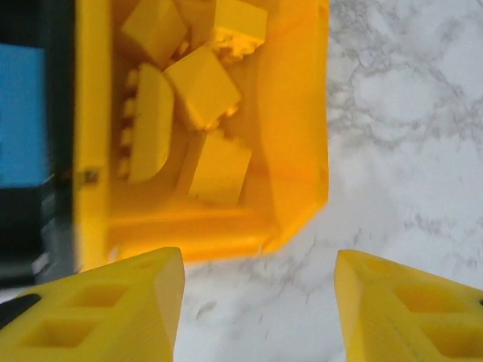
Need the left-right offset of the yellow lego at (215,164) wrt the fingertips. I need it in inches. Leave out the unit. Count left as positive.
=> 1.1
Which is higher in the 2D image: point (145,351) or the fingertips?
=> the fingertips
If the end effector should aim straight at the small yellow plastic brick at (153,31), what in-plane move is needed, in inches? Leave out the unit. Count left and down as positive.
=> (2.3, -2.1)
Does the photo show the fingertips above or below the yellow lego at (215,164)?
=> below
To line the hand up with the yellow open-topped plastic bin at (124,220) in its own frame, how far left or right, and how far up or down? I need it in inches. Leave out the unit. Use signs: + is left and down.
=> (3.2, 1.9)
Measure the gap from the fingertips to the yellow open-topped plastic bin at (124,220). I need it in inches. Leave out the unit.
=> 4.9
